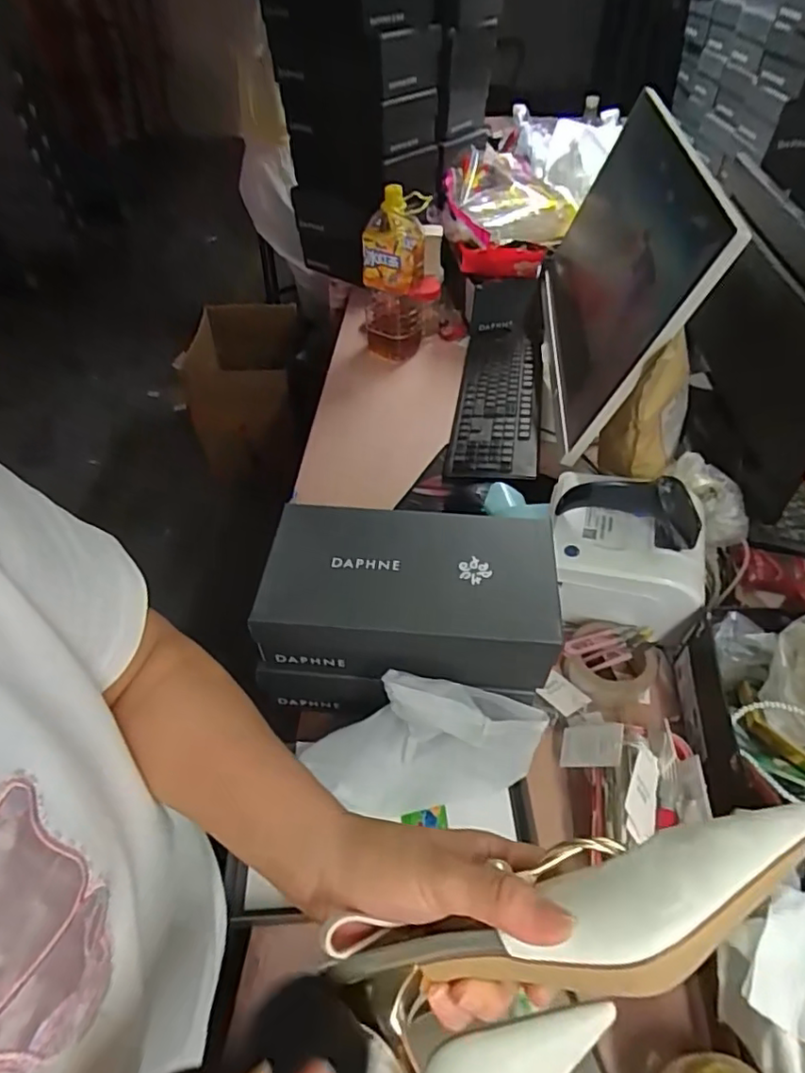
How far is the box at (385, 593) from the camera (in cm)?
63.3
